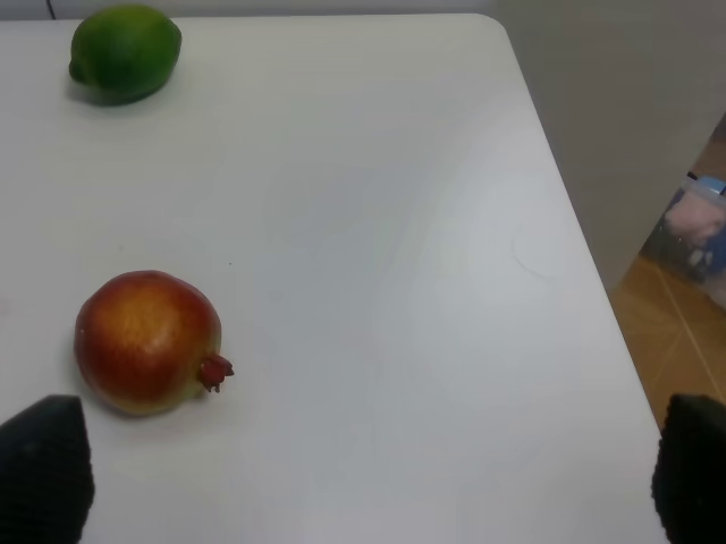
Which of the lime seen at (x=126, y=51) or the pomegranate seen at (x=149, y=341) is the shorter distance from the camera? Answer in JSON. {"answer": "pomegranate"}
what's the real distance the pomegranate seen at (x=149, y=341) to the surface at (x=457, y=132)
In m, please. Answer in JSON. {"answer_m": 0.296}
Can you tell how far the surface at (x=52, y=180) is from the camera, in m? Answer in JSON. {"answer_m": 0.506}
I'd like the distance from the camera to the surface at (x=110, y=150). In m, please. Answer in JSON. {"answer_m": 0.526}
Estimate the camera's range to the surface at (x=300, y=118). In m, please. Answer in JSON. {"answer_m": 0.544}
Please report the distance between the lens and the surface at (x=327, y=349). In m, please. Answer in JSON. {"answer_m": 0.403}
